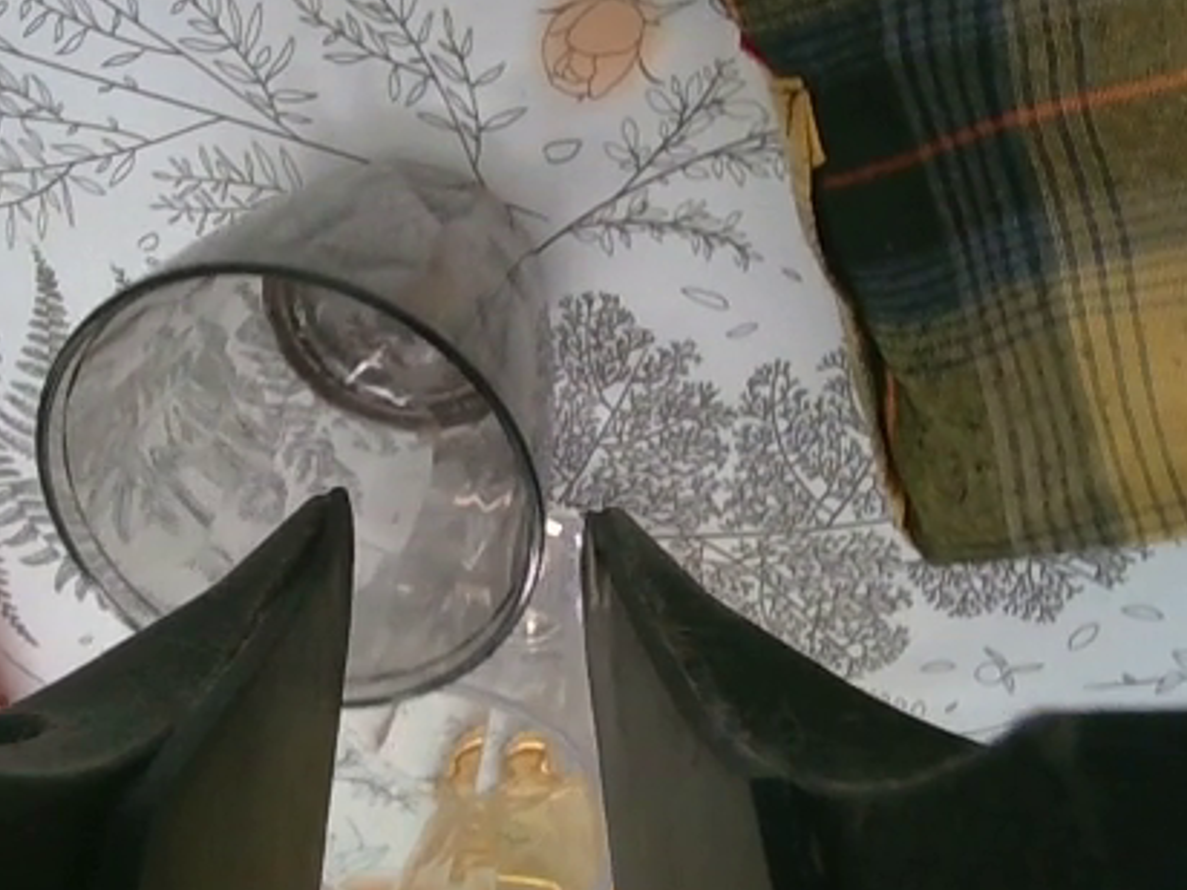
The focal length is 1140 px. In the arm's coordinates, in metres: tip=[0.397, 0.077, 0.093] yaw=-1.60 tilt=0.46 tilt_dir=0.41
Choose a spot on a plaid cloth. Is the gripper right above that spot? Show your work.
Plaid cloth: pixel (1078, 70)
Where the gripper would land: (556, 300)
Error right in the picture ≈ 0.079 m
Error up in the picture ≈ 0.052 m
Picture right, in the arm's axes = (cos(yaw), sin(yaw)) = (cos(-1.60), sin(-1.60)) = (-0.029, -1.000)
Picture up, in the arm's axes = (-sin(yaw), cos(yaw)) = (1.000, -0.029)
Move = error right × picture right + error up × picture up = 0.079 × (-0.029, -1.000) + 0.052 × (1.000, -0.029) = (0.050, -0.081) m
Target = tip + move = (0.397, 0.077) + (0.050, -0.081) = (0.447, -0.004) m
Length of the move = √(0.050² + (-0.081)²) = 0.095 m
Lined up (within 0.02 m)? 0.095 ≥ 0.02, so no
